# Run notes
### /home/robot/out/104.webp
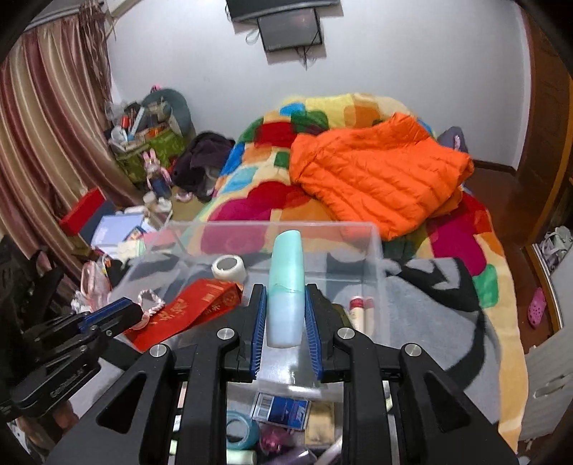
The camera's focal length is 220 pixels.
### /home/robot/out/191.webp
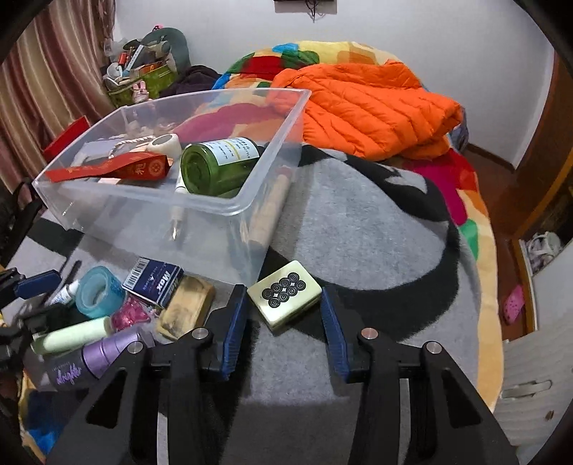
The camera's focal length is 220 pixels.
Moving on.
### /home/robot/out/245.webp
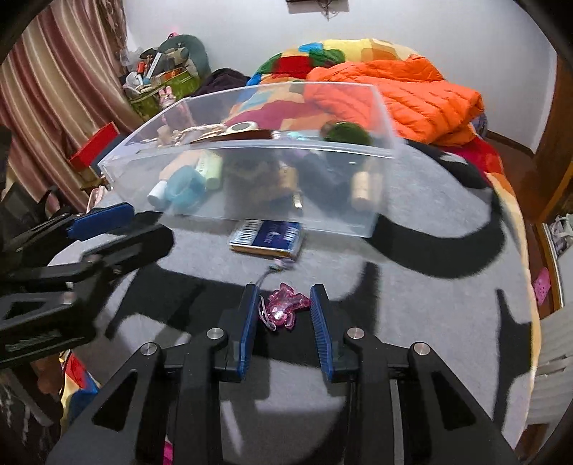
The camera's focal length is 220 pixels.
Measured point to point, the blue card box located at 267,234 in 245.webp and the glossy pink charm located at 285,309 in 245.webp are 5.4 centimeters apart.
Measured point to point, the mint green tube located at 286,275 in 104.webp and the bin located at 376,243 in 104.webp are 10.9 centimeters apart.
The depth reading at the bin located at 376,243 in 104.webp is 18.8 centimeters.
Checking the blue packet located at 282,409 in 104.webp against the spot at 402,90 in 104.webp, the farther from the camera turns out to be the spot at 402,90 in 104.webp.
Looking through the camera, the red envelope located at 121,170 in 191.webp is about 14.9 centimeters away.
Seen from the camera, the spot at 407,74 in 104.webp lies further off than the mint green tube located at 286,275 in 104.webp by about 94.0 centimeters.
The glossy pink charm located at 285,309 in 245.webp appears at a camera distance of 12.0 centimeters.
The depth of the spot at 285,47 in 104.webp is 106.0 centimeters.
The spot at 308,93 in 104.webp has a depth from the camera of 135.7 centimeters.
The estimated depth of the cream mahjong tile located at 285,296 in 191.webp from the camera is 11.3 centimeters.
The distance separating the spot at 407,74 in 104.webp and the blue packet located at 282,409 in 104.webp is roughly 181.5 centimeters.
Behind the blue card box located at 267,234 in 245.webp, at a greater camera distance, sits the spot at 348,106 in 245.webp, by 5.6 centimeters.
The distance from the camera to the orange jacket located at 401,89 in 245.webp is 35.6 centimeters.
